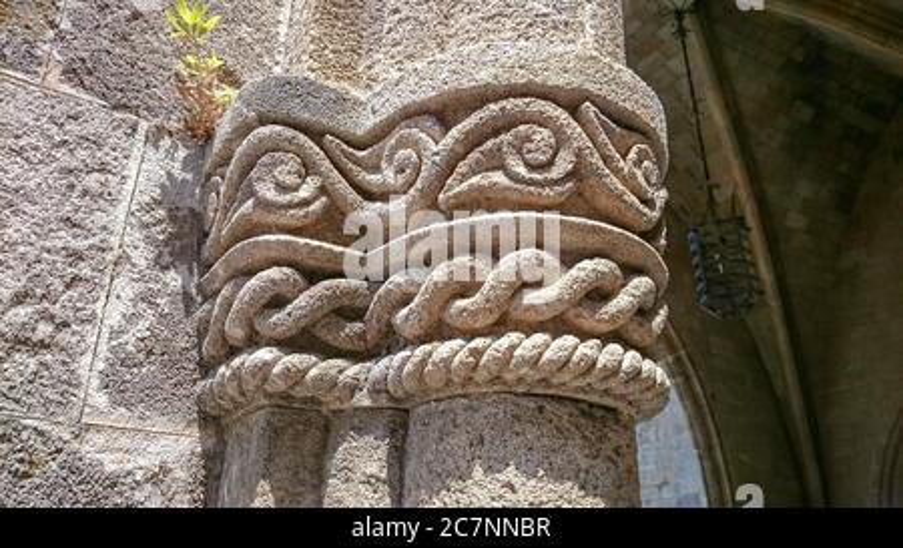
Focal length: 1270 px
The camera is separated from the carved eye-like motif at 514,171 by 187 centimetres.
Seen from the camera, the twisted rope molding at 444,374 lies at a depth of 182 centimetres.
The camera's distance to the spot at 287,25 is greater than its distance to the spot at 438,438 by 47 centimetres.
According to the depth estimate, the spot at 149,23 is 217 centimetres from the camera.
